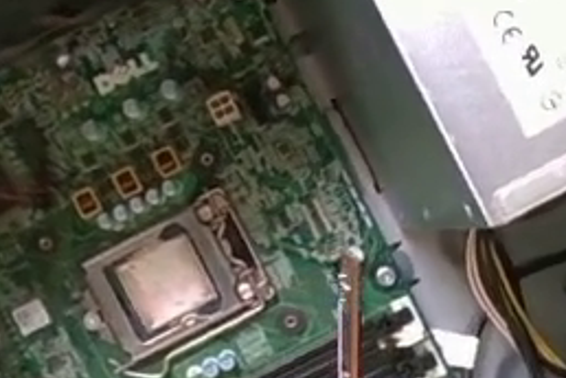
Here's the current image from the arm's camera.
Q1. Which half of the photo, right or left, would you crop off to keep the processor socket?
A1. Right.

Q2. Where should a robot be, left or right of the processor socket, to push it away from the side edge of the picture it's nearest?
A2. Left.

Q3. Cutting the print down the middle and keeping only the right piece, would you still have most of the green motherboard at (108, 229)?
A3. No.

